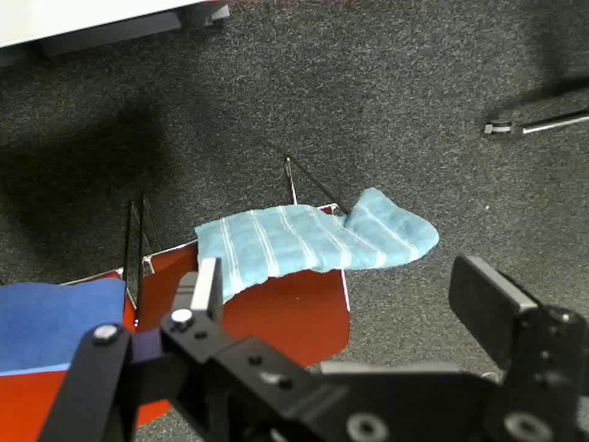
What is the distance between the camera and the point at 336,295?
1.056m

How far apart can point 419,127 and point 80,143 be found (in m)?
1.086

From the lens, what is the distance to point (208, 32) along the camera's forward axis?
1158 millimetres

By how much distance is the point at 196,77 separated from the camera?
1189 mm

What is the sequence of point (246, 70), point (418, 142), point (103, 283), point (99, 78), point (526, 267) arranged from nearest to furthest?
point (103, 283) < point (99, 78) < point (246, 70) < point (418, 142) < point (526, 267)

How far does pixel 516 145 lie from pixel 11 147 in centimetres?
167.0

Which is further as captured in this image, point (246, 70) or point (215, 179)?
point (215, 179)

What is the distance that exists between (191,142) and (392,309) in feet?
3.406

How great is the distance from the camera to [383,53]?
133.8cm

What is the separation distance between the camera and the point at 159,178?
1259 mm

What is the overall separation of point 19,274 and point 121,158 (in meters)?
0.493

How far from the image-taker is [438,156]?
5.041 ft

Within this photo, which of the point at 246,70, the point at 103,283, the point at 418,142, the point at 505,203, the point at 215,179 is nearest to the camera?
the point at 103,283

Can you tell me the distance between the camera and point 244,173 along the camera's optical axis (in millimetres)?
1336

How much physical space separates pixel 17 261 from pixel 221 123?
0.756 meters

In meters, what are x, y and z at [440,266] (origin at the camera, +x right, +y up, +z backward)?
(0.570, -0.178, -1.724)

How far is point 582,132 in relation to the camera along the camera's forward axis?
5.538ft

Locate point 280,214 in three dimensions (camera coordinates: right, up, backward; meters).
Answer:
(-0.029, 0.012, -0.797)

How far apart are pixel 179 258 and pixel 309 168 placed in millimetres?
662

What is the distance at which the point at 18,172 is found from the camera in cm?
112.7

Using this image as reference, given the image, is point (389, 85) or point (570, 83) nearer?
point (389, 85)

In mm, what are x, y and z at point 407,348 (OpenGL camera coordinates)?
(470, -542, -1836)

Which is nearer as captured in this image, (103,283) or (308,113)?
(103,283)
